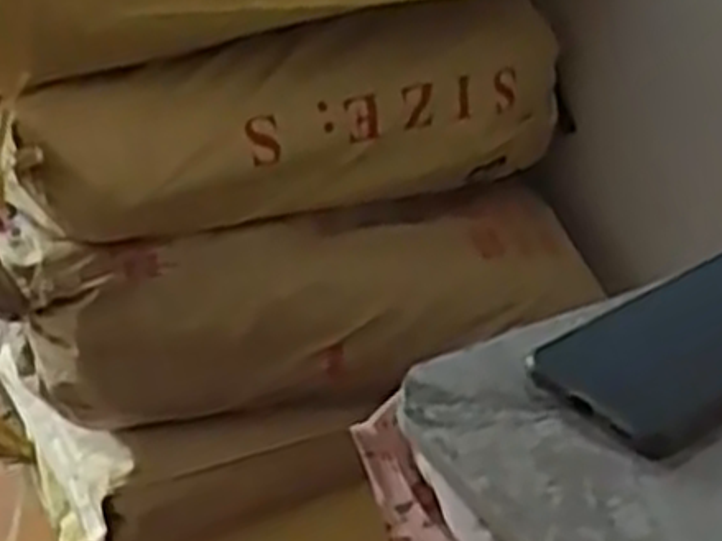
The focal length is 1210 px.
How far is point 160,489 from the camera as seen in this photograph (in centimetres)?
124.9

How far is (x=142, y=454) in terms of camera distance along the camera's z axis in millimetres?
1241

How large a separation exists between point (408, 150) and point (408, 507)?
77.5cm

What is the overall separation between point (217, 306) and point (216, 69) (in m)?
0.236

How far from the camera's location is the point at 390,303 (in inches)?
51.31

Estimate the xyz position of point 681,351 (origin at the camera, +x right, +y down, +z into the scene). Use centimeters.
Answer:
(14.0, 3.5, 52.3)

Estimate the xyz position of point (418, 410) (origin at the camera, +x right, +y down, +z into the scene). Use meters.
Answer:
(0.024, 0.059, 0.509)

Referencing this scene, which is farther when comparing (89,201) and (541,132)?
(541,132)

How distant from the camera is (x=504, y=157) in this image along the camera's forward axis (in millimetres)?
1435

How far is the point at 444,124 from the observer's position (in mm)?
1328

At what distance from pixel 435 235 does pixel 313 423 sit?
249 mm

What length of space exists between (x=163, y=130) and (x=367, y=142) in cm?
21.2

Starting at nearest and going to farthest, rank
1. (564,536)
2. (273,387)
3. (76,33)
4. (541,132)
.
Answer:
(564,536)
(76,33)
(273,387)
(541,132)

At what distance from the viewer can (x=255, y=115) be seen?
122.6 centimetres

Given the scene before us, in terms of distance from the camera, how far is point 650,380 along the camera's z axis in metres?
0.506

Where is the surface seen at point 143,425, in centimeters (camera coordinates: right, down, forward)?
(-22.2, 15.8, 125.9)

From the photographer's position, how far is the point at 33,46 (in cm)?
112.4

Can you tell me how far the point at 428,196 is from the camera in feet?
4.526

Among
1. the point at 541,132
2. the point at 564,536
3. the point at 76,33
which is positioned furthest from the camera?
the point at 541,132

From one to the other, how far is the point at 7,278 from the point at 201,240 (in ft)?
0.616

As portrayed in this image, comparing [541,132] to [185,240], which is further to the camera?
[541,132]

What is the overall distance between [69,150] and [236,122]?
0.161 meters
